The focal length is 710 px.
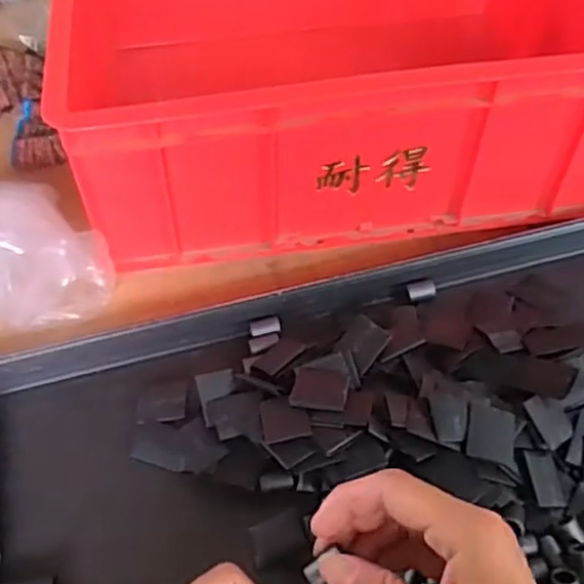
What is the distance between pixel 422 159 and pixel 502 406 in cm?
17.3

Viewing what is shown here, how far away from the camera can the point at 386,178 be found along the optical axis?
49.5 centimetres

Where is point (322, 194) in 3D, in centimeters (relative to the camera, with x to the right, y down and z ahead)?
(2.0, -6.8, 49.6)

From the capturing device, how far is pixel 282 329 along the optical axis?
48.1 centimetres

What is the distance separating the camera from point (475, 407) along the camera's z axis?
415mm

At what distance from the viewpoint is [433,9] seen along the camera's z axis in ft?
2.353

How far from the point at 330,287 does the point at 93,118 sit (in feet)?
0.631

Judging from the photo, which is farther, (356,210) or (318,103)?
(356,210)

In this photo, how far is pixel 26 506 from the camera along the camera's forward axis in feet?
1.349

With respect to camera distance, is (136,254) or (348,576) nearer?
(348,576)

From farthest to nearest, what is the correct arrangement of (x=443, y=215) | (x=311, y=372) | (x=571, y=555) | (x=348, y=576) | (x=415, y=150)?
(x=443, y=215) → (x=415, y=150) → (x=311, y=372) → (x=571, y=555) → (x=348, y=576)

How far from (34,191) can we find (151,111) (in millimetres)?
156

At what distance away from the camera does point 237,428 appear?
1.366ft

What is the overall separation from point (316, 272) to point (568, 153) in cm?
19.1

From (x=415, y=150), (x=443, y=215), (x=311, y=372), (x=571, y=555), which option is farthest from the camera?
(x=443, y=215)

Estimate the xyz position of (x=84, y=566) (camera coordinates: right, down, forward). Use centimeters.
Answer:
(-11.7, 15.4, 39.4)

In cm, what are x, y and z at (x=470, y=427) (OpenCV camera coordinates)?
(10.0, 7.7, 40.7)

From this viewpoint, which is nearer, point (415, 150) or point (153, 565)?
point (153, 565)

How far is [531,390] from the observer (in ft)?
1.388

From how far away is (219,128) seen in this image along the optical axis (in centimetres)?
43.4

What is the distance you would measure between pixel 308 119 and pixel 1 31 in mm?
480

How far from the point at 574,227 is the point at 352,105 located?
211 mm

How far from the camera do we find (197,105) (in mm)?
418
